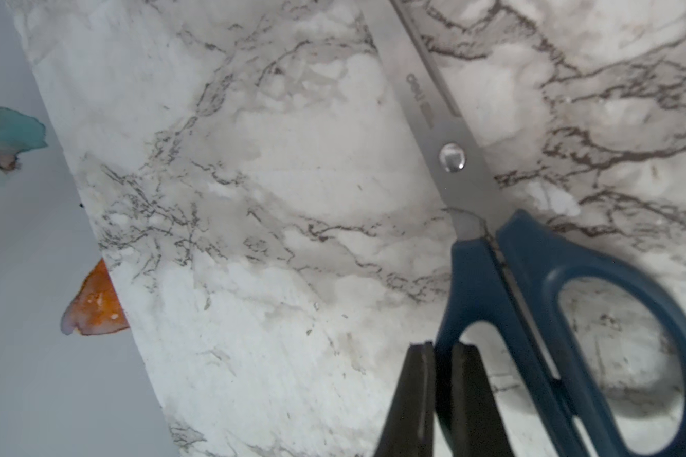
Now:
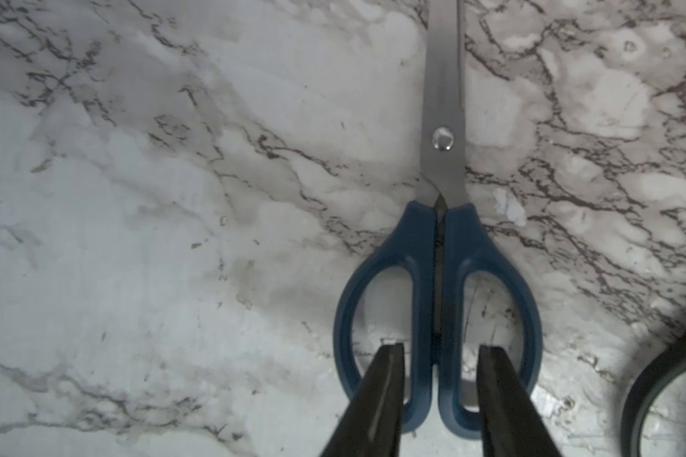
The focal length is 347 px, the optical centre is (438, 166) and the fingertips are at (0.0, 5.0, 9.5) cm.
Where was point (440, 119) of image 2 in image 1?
[439, 137]
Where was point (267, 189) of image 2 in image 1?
[332, 269]
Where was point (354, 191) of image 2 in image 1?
[395, 244]
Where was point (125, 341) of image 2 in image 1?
[301, 416]
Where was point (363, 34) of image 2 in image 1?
[337, 93]
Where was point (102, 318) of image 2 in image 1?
[281, 402]
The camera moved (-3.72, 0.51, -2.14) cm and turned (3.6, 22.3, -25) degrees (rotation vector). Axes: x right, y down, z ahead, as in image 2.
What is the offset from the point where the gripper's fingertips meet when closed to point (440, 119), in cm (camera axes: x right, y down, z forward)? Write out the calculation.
In image 1: (439, 137)
Lens distortion: small
With the camera's turn undone = (439, 137) rotated by (-3.6, -22.3, 25) degrees = (310, 130)
Shift in x = 310 - 440 = -130 px
Pixels from centre = 310 - 438 = -128 px
Depth = (focal length * move right - pixels from centre * move ahead) / shift = (347 * (-3.72) - (-128) * (-2.14)) / (-130) = (-1290.84 - 273.92) / (-130) = -1564.76 / (-130) = 12.0 cm
Right of the camera = (x - centre x) * depth / focal length = (440 - 438) * 12.0 / 347 = 0.1 cm
Down from the camera = (y - centre y) * depth / focal length = (119 - 166) * 12.0 / 347 = -1.6 cm
From the fingertips = (right, down, depth) - fingertips = (0.1, -1.6, 12.0) - (0.0, 5.0, 9.5) = (0.1, -6.6, 2.5) cm
Is that point where the fingertips would close? no
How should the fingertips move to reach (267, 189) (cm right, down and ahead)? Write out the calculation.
In image 1: (332, 269)
Lens distortion: small
With the camera's turn undone = (332, 269) rotated by (-3.6, -22.3, 25) degrees = (100, 218)
Shift in x = 100 - 267 = -167 px
Pixels from centre = 100 - 438 = -338 px
Depth = (focal length * move right - pixels from centre * move ahead) / shift = (347 * (-3.72) - (-338) * (-2.14)) / (-167) = (-1290.84 - 723.32) / (-167) = -2014.16 / (-167) = 12.1 cm
Right of the camera = (x - centre x) * depth / focal length = (267 - 438) * 12.1 / 347 = -6.0 cm
Down from the camera = (y - centre y) * depth / focal length = (189 - 166) * 12.1 / 347 = 0.8 cm
From the fingertips = (right, down, depth) - fingertips = (-6.0, 0.8, 12.1) - (0.0, 5.0, 9.5) = (-6.0, -4.2, 2.6) cm
Is that point where the fingertips would close? no
